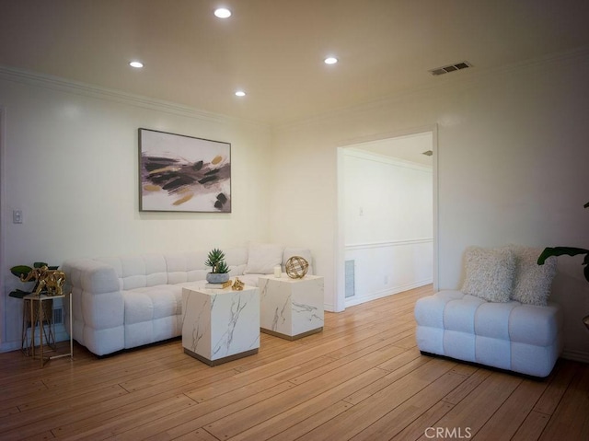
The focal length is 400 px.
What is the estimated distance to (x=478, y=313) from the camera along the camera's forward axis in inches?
128

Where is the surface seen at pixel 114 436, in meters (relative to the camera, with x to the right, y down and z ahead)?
(-1.02, 1.22, 2.28)

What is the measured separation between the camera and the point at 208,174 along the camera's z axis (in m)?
5.29

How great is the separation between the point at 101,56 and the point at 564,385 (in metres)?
4.55

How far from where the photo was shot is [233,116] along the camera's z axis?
5535mm

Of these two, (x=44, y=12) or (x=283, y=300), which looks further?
(x=283, y=300)

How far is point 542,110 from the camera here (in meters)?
3.63

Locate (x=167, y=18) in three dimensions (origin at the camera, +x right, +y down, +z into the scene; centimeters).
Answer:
(-90, -144, 287)

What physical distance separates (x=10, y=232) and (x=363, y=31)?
143 inches

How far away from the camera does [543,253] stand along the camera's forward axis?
3012 mm

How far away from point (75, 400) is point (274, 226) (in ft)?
12.1

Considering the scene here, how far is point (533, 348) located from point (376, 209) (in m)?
3.53

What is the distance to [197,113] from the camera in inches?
204

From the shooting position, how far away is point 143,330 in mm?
3787

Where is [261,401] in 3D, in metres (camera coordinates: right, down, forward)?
(-0.22, 1.22, 2.71)

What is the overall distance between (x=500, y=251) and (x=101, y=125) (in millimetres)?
4239

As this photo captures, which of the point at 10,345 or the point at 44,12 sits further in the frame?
the point at 10,345

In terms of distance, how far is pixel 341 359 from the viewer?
354 centimetres

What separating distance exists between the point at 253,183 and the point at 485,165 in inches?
124

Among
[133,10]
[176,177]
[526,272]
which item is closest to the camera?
[133,10]

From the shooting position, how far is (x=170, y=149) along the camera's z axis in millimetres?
4895

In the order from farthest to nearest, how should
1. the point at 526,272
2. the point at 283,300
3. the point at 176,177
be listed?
the point at 176,177
the point at 283,300
the point at 526,272

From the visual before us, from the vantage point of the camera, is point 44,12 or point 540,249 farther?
point 540,249
